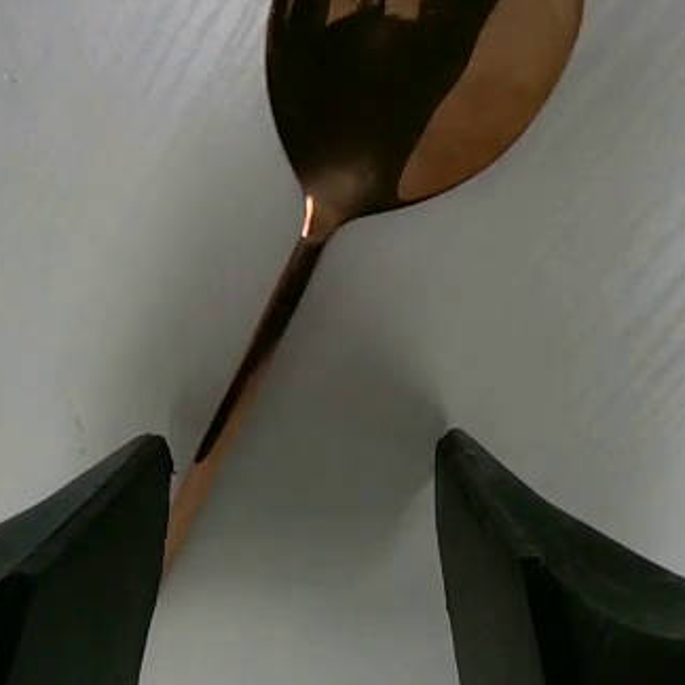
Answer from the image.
The fingertips would come level with the spoon @ (426, 13) after a forward move of 1.0 inches.
In the left-right direction, the spoon @ (426, 13) is displaced from the claw by 0.7 inches to the right.
